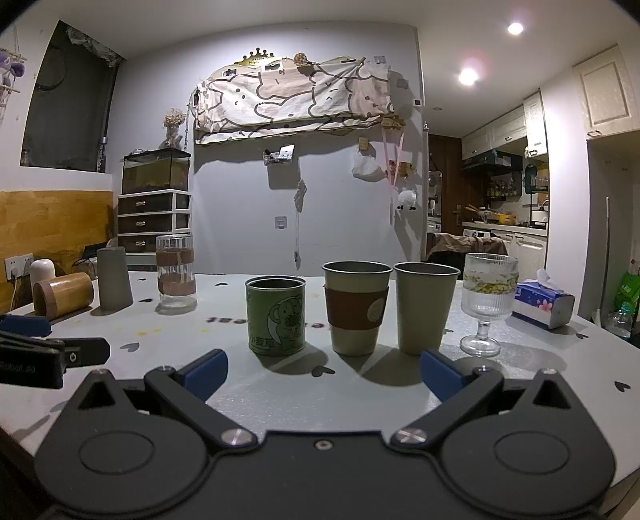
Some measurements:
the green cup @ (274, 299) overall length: 0.101 metres
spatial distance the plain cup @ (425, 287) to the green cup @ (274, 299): 0.167 metres
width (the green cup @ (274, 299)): 0.067 metres
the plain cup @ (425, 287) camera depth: 0.317 metres
